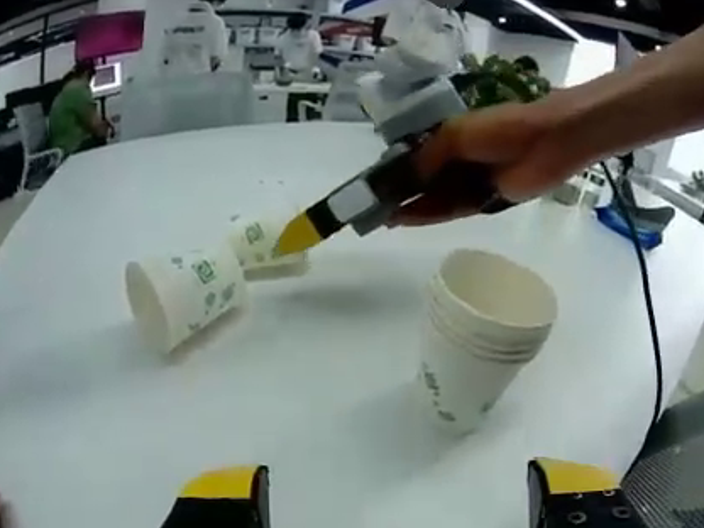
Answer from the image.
Which of the white table @ (100, 420) and the surface at (352, 105) is at the front, depth-wise?
Looks like the white table @ (100, 420).

Where along the depth axis is the surface at (349, 401), counting from the camera? No need to be exact.
Close to 23 cm.

Which would the camera see as farther away: the surface at (664, 383) or the surface at (682, 325)?
The surface at (682, 325), by depth.

So how far away from us is the surface at (119, 373) in this picture? No need to be exact.
The depth is 23 cm.

Compute the norm of the vector from the surface at (352, 105) to the white table @ (100, 420). No need to be exact.
Roughly 246 cm in a straight line.

The surface at (305, 335) is how far from the camera? No need to be exact.
Roughly 29 cm.

Between the surface at (305, 335) and the surface at (349, 401), how far is it? No need to be exact.
7 cm or so.

